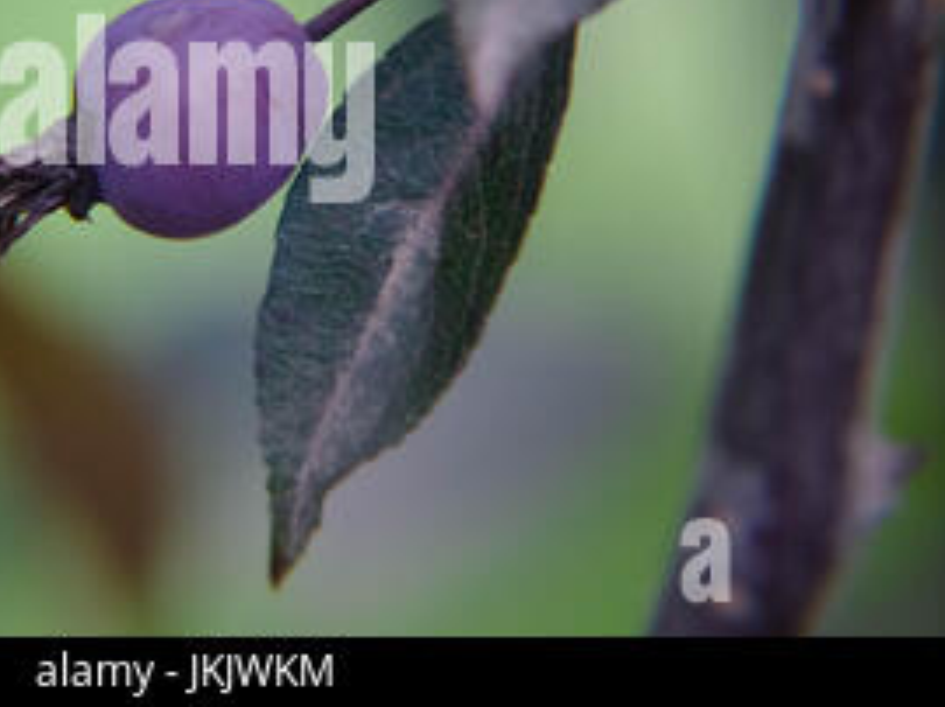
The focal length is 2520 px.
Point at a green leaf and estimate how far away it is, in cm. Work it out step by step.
Position in the image: (397, 271)
Endpoints: (278, 572), (565, 40)
Size in the image = √((565 − 278)² + (572 − 40)²) = 604 px
Physical size ≈ 2.7 cm
Distance from the camera = focal length × physical size ÷ size in the image = 2520 × 2.7 ÷ 604 = 11.3 cm
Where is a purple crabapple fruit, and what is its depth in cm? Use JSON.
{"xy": [169, 124], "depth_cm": 11.1}
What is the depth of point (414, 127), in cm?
11.3
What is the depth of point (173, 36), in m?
0.111
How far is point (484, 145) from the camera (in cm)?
11.2
